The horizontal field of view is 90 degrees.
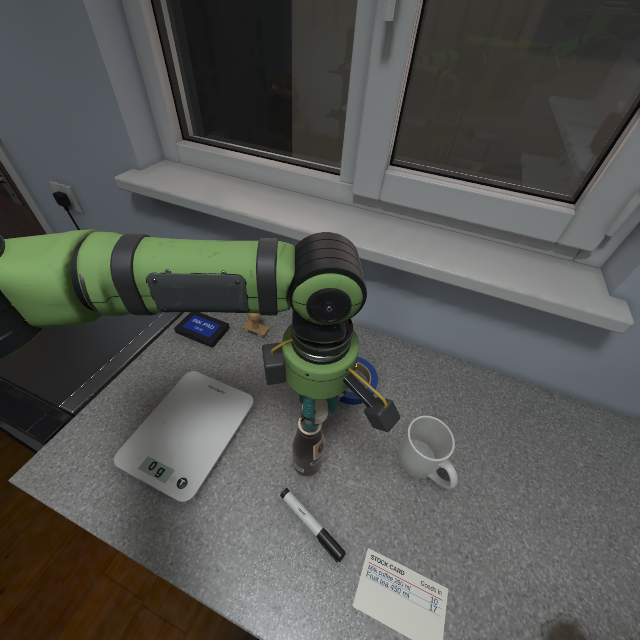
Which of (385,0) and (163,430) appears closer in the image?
(385,0)

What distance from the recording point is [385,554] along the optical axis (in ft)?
1.668

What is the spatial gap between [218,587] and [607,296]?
2.584 feet

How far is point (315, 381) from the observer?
325 mm

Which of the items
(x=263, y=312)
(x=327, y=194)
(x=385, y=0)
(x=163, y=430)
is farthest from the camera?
(x=327, y=194)

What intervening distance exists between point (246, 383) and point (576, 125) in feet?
7.228

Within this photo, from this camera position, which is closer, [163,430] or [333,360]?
[333,360]

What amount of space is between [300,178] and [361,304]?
1.868 ft

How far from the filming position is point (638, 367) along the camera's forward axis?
62.7 centimetres

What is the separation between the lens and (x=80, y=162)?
2.857 feet

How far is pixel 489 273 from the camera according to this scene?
1.928 feet

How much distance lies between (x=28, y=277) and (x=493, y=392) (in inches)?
31.76

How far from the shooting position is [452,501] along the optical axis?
567mm

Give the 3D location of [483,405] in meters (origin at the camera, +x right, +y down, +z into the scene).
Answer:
(0.359, 0.188, 0.705)

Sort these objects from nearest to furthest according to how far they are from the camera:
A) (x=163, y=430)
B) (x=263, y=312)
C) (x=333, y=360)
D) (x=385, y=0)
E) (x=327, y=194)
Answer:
(x=263, y=312), (x=333, y=360), (x=385, y=0), (x=163, y=430), (x=327, y=194)

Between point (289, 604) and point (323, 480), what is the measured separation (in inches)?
6.90

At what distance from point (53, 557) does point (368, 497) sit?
1.373 metres

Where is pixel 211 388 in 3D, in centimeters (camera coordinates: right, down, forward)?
(-22.8, 14.4, 67.4)

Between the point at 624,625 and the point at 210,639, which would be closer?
the point at 624,625

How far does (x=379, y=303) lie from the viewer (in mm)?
780

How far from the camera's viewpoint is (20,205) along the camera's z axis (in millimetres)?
1144

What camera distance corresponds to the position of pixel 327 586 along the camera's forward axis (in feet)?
1.566

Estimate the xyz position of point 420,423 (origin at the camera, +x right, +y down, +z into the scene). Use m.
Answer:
(0.184, 0.190, 0.588)
